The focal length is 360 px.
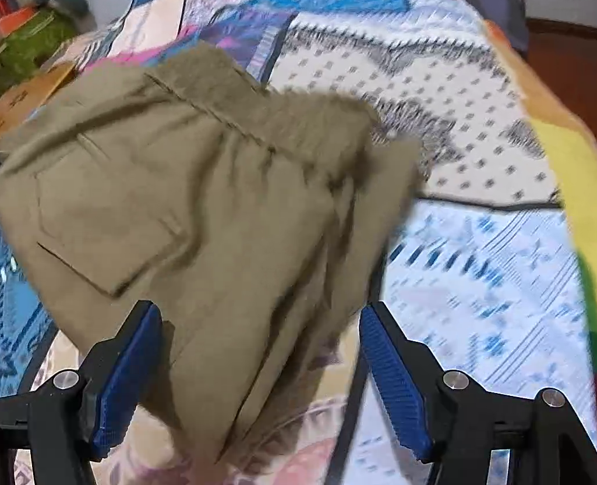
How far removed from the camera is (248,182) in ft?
0.526

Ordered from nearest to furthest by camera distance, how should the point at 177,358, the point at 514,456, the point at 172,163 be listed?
the point at 514,456 → the point at 177,358 → the point at 172,163

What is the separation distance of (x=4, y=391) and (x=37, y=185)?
108 mm

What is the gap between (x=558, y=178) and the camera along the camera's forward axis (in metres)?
0.196

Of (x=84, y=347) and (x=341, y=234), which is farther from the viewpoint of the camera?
(x=341, y=234)

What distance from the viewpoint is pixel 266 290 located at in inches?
5.04

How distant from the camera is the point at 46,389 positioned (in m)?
0.062

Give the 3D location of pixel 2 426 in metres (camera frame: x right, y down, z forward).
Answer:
(-0.064, 0.043, 0.052)

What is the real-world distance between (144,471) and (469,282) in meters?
0.172

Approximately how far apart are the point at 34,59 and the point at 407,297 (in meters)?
1.725

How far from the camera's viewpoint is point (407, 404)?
76 millimetres

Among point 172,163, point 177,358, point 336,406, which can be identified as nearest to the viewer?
point 177,358

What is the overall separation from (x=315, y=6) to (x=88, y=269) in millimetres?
457

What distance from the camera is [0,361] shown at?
0.121 m

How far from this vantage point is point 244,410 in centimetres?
11.1

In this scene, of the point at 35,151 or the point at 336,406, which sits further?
the point at 35,151

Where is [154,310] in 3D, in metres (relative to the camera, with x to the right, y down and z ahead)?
(-0.044, 0.021, 0.103)

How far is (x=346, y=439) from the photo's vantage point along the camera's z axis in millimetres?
127

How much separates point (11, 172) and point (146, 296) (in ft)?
0.417

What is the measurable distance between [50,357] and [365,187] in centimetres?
17.5

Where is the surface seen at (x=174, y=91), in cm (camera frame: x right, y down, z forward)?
(-7.3, -9.1, 19.3)

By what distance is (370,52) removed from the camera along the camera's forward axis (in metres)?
0.314

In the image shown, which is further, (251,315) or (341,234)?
(341,234)
